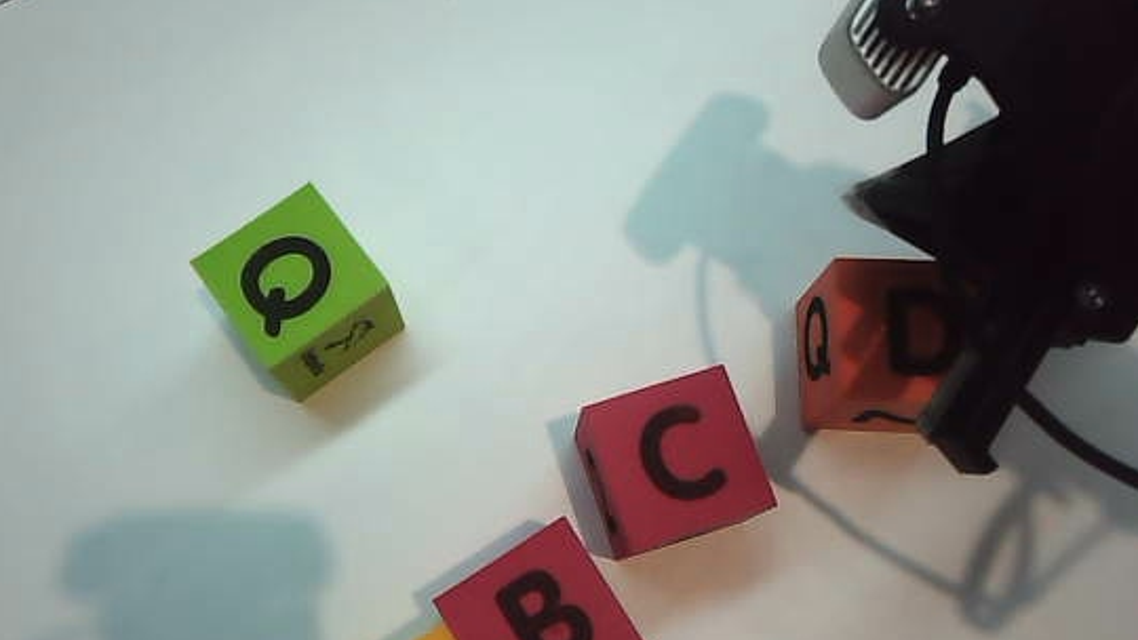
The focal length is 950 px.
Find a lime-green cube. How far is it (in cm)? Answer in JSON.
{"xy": [308, 300], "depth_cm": 33.3}
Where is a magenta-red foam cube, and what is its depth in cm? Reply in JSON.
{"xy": [669, 453], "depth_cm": 31.6}
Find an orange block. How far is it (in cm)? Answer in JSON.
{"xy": [879, 325], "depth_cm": 32.6}
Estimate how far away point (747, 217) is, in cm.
39.3
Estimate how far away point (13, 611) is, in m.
0.355
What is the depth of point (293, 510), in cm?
36.3
